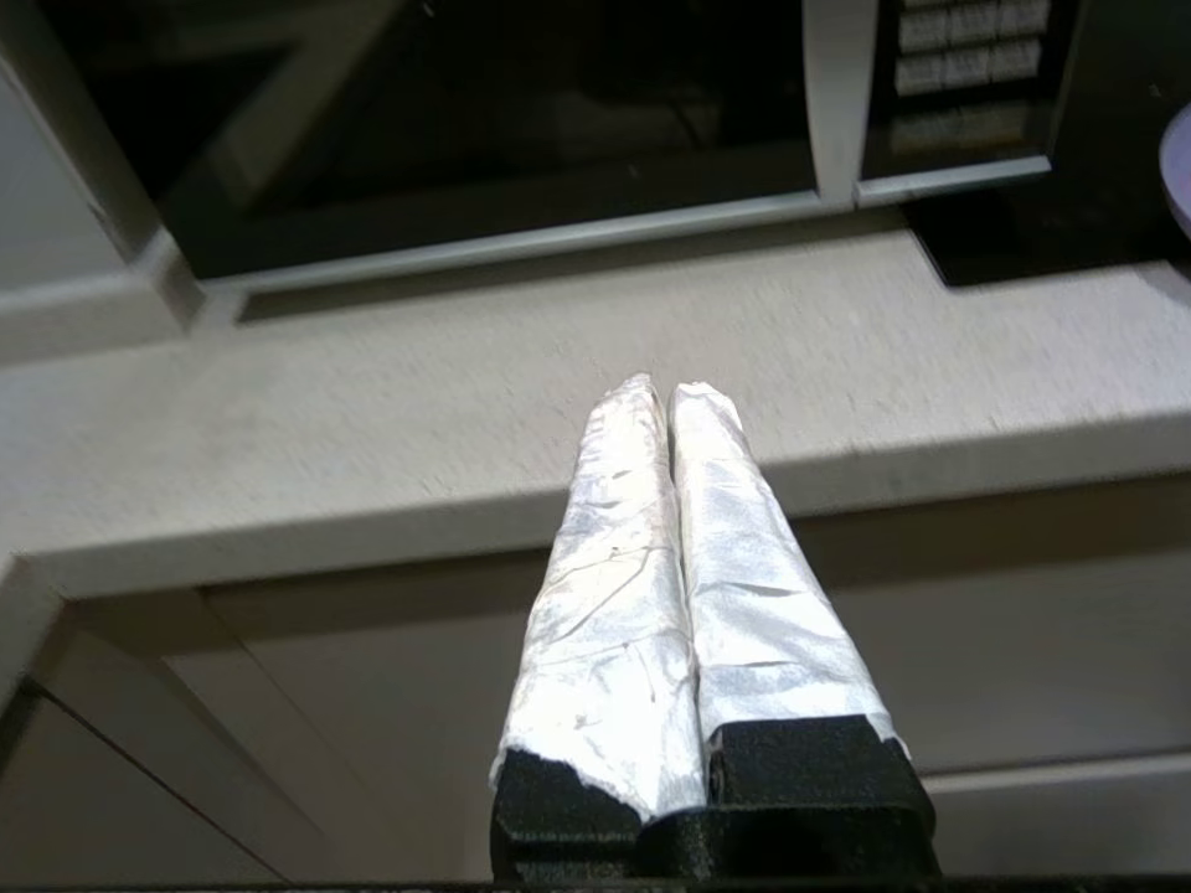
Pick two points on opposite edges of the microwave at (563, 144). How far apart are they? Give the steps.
Real size ≈ 49.3 cm
Edges: (112, 144), (1051, 144)
Size in the image = 1051 - 112 = 939 px
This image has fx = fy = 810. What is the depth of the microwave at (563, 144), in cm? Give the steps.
Distance from the camera = focal length × real size / size in the image = 810 × 49.3 / 939 = 42.5 cm
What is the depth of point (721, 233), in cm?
49.6
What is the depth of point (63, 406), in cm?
48.9
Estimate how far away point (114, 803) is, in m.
0.473
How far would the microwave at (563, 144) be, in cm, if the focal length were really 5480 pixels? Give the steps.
Distance from the camera = focal length × real size / size in the image = 5480 × 49.3 / 939 = 287.7 cm
